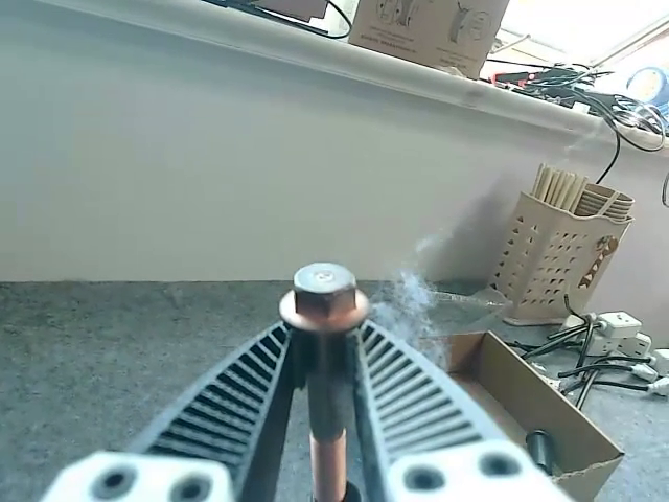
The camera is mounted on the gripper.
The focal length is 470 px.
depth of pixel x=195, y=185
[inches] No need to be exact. Somewhere near 18 inches.
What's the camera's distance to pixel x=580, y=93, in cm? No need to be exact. 66 centimetres from the camera.
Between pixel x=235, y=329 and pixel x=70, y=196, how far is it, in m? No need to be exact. ~0.19 metres
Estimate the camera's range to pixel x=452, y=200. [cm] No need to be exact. It's 61 centimetres away.
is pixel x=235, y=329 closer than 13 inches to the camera No.
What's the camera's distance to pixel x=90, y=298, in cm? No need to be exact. I'd say 43 centimetres.
